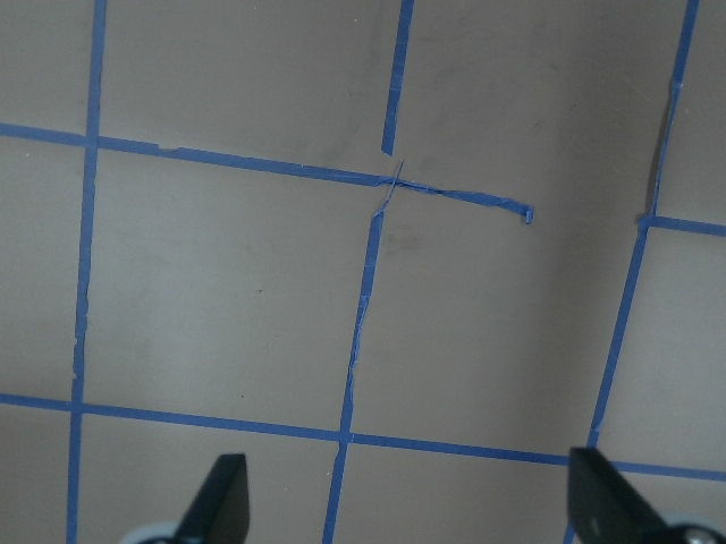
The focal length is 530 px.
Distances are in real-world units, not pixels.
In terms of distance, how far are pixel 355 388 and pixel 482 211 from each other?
197mm

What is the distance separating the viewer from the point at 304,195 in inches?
17.83

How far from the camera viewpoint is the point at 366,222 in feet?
1.507

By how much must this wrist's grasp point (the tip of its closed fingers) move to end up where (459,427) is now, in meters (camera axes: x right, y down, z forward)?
(0.078, 0.089, 0.339)

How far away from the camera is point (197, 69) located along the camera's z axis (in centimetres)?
43.0

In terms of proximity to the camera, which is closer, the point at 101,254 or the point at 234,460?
the point at 234,460

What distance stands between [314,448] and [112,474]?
0.626 ft

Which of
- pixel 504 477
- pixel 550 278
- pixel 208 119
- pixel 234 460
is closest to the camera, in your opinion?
pixel 234 460

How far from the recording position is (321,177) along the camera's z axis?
0.451 m

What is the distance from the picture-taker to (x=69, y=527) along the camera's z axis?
1.646ft

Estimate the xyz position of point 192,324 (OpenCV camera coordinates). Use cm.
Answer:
(-15.4, 4.6, 47.0)

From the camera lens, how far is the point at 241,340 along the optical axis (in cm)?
47.4

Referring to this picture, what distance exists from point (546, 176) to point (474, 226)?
75 mm

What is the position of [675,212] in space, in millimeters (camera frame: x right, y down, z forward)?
(277, -55, 468)

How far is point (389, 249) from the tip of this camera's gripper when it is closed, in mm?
314

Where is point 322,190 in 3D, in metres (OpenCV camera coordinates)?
(-0.036, -0.071, 0.453)

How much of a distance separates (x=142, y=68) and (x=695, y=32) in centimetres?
46.1

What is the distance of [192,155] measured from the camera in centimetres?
44.3

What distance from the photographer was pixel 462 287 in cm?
47.4

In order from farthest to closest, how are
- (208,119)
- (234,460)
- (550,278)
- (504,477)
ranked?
1. (504,477)
2. (550,278)
3. (208,119)
4. (234,460)

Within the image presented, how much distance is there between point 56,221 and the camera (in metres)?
0.448

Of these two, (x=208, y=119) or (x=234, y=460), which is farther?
(x=208, y=119)

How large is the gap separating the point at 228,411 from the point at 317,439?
8.6 centimetres

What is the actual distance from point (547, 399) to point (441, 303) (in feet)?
0.460

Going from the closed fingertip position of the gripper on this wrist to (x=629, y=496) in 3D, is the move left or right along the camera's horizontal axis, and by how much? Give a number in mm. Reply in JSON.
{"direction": "right", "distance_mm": 47}

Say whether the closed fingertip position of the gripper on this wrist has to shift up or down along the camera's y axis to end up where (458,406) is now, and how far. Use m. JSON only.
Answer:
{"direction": "down", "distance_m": 0.067}

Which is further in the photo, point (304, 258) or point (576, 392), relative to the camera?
point (576, 392)
